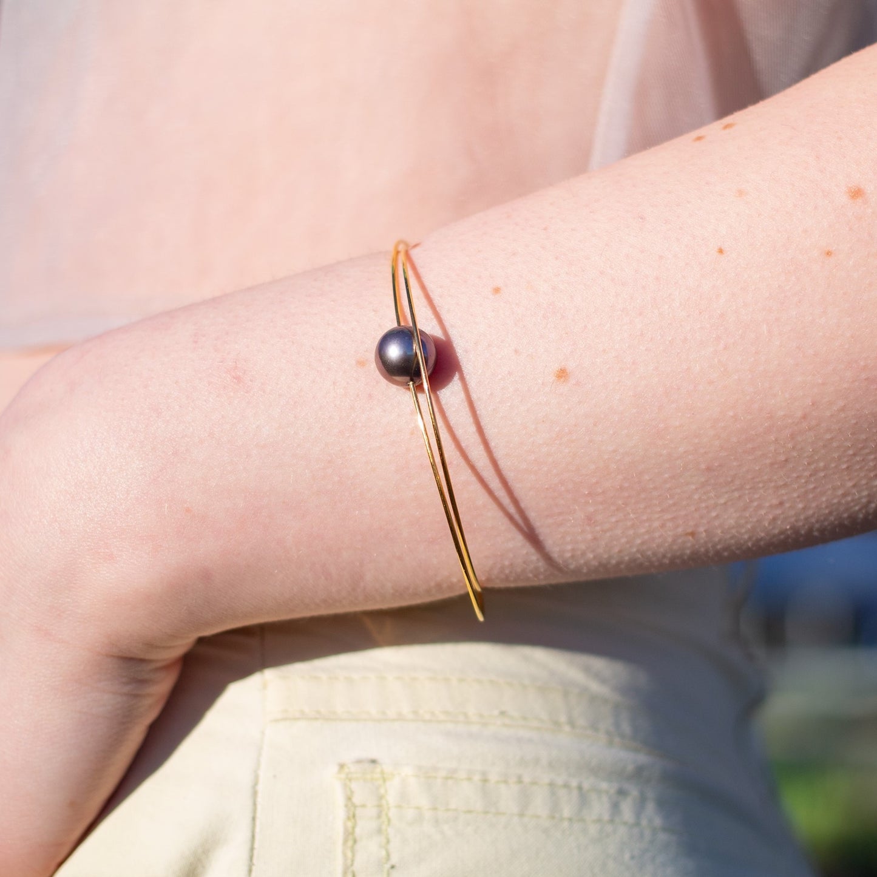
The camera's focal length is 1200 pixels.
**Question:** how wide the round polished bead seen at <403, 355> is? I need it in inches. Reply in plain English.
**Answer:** A grasp on the round polished bead seen at <403, 355> requires a jaw opening of about 0.4 inches.

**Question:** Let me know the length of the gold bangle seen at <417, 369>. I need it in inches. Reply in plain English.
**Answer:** Taking its longest dimension, the gold bangle seen at <417, 369> measures about 2.6 inches.

